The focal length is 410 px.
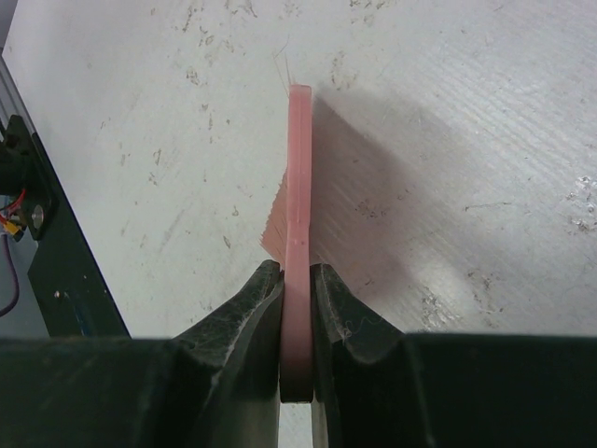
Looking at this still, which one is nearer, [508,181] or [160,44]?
[508,181]

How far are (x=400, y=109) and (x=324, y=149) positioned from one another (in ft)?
0.177

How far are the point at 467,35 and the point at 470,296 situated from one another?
13.3cm

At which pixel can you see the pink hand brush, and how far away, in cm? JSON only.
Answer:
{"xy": [298, 168], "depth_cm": 15.7}

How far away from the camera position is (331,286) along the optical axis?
114 millimetres

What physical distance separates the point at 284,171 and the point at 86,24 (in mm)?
365

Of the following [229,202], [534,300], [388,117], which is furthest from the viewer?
[229,202]

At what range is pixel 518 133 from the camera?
0.621 ft

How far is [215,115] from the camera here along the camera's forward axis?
12.72 inches

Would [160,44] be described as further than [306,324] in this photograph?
Yes

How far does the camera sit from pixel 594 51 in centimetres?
17.2

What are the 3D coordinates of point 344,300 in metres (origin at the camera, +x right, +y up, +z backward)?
(0.012, -0.019, -0.103)

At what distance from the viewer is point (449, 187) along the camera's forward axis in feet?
0.682

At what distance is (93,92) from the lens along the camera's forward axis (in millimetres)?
453

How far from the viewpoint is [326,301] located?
0.101m

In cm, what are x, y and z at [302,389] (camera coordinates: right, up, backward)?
(0.1, -4.4, -10.8)

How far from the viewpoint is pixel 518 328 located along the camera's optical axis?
7.32 inches

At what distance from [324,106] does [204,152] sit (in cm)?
11.7
